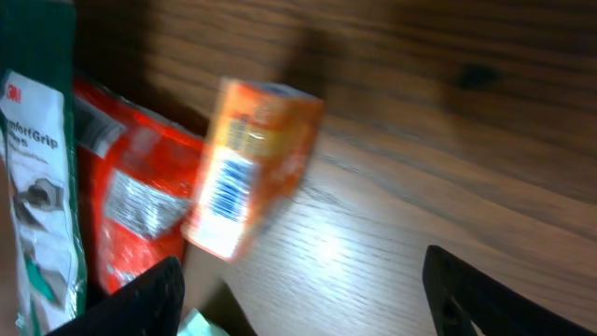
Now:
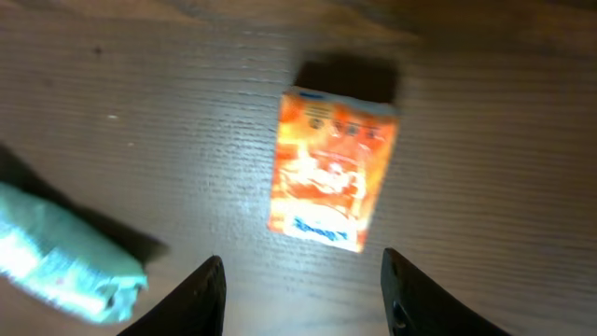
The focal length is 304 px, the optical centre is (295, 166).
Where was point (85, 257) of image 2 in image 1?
out of view
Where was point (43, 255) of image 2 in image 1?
out of view
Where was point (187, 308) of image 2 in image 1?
on the gripper
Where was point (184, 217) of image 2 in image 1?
out of view
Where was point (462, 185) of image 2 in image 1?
out of view
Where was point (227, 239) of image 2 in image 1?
out of view
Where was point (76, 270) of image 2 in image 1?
out of view
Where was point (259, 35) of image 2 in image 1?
[557, 278]
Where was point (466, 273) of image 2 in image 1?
out of view
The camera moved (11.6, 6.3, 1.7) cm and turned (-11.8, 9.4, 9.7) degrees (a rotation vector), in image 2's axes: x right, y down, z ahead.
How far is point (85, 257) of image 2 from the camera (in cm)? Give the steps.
In image 1: out of view, so can't triangulate
Depth ≈ 19.1 cm
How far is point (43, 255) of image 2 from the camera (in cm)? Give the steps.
In image 1: out of view, so can't triangulate
Depth ≈ 18.6 cm
